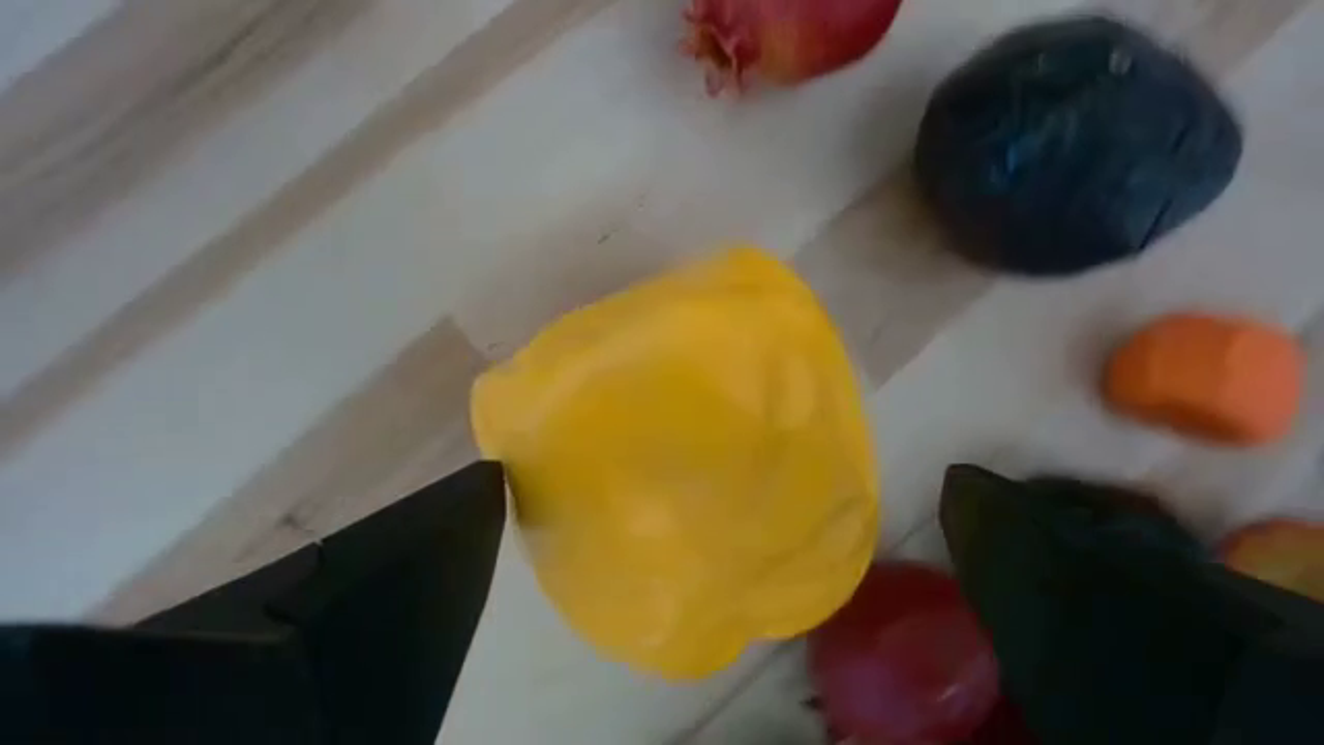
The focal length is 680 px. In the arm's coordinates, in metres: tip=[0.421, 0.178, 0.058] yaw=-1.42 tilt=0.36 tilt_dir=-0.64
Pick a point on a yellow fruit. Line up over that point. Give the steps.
Yellow fruit: pixel (683, 466)
Spot straight below the gripper: (727, 491)
Gap right in the picture ~ -0.007 m
Gap up in the picture ~ 0.005 m
Picture right, in the arm's axes = (cos(yaw), sin(yaw)) = (cos(-1.42), sin(-1.42)) = (0.150, -0.989)
Picture up, in the arm's axes = (-sin(yaw), cos(yaw)) = (0.989, 0.150)
Move = gap right * picture right + gap up * picture up = -0.007 * (0.150, -0.989) + 0.005 * (0.989, 0.150) = (0.004, 0.008) m
New position = tip + move = (0.421, 0.178) + (0.004, 0.008) = (0.425, 0.186) m
Distance to move = sqrt(0.004**2 + 0.008**2) = 0.009 m
Already lined up (within 0.02 m)? 0.009 < 0.02, so yes
